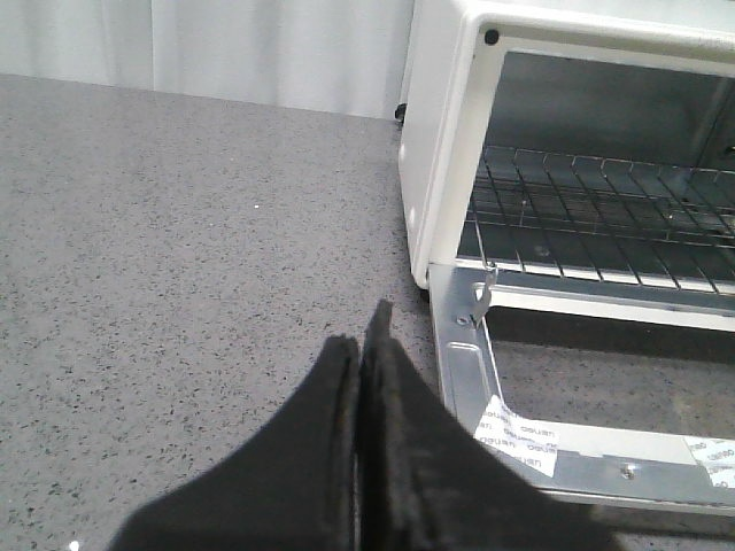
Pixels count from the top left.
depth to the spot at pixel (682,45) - 29 centimeters
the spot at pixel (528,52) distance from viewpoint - 30 centimeters
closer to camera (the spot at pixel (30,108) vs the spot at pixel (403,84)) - The spot at pixel (30,108)
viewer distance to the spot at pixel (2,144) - 55 centimeters
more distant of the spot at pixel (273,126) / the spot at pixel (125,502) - The spot at pixel (273,126)
